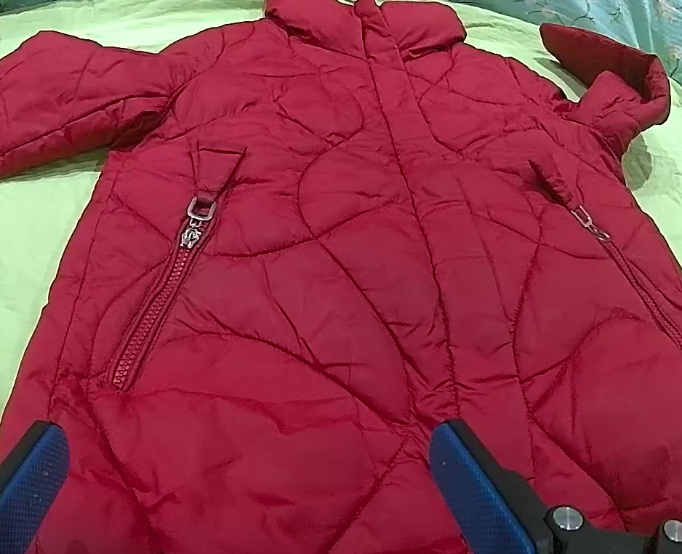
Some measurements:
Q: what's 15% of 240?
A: 36
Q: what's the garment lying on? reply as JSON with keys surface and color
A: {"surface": "fabric sheet", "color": "light green"}
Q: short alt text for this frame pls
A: Quilted red jacket laid out flat
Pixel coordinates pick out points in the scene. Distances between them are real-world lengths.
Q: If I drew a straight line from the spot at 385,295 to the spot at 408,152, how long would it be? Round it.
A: around 16 centimeters
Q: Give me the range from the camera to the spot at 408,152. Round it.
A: around 38 centimeters
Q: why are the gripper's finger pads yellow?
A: They aren't yellow, the pads are blue with black edges.
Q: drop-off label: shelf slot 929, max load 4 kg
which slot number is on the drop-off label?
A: 929
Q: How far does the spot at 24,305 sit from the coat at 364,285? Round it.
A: around 23 centimeters
